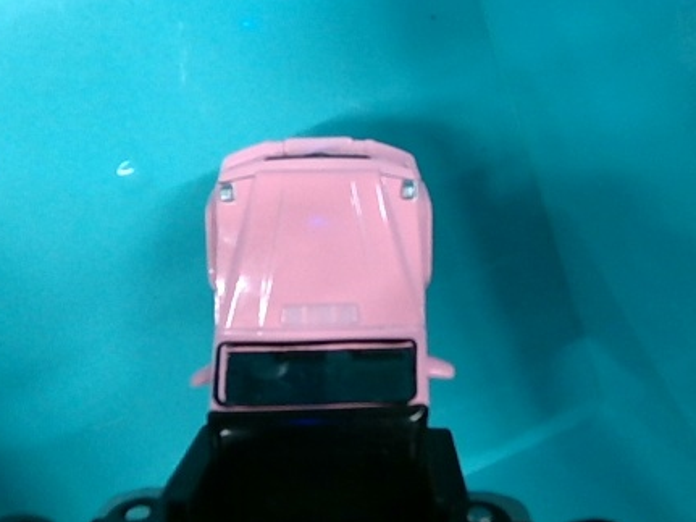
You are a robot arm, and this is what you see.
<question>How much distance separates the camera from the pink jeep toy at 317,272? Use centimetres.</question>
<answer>around 14.2 cm</answer>
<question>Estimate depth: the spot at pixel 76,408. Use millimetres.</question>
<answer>around 208 mm</answer>
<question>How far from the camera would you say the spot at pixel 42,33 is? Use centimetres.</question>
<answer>around 16.7 cm</answer>
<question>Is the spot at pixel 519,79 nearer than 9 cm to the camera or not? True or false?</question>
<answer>false</answer>
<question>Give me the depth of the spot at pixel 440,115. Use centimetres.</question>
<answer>around 18.5 cm</answer>
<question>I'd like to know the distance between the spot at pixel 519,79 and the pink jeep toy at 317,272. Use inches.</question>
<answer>around 3.3 in</answer>
